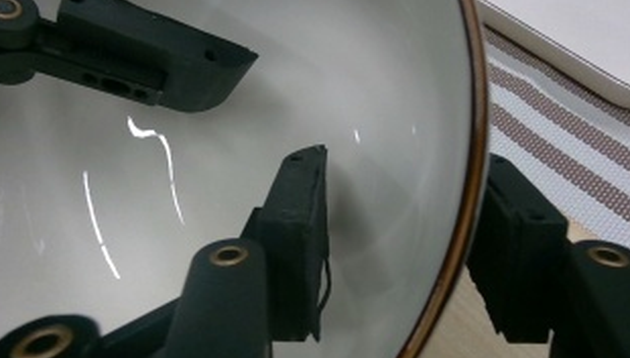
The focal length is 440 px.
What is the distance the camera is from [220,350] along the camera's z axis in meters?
0.052

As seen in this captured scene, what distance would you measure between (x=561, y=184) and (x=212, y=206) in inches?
5.67

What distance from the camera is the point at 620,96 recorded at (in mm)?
190

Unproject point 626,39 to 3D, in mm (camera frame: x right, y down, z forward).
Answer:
(167, -74, 217)

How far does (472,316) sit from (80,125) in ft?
0.492

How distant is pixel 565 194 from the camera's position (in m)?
0.179

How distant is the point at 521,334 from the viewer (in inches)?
2.99

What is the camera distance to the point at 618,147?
7.37 inches

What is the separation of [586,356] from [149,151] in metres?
0.129

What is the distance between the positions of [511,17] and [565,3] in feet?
0.177

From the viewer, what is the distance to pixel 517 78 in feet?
0.703

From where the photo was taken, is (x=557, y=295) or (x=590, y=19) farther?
(x=590, y=19)

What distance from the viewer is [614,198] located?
176mm

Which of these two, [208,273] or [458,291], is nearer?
[208,273]

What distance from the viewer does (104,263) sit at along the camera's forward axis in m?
0.150

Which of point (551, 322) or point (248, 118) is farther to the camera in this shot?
point (248, 118)

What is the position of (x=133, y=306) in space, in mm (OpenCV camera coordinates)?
(-59, 41, 152)

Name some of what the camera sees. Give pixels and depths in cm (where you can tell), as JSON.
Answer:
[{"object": "bowl", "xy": [352, 33]}, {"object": "tray", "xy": [626, 3], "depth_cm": 23.1}]
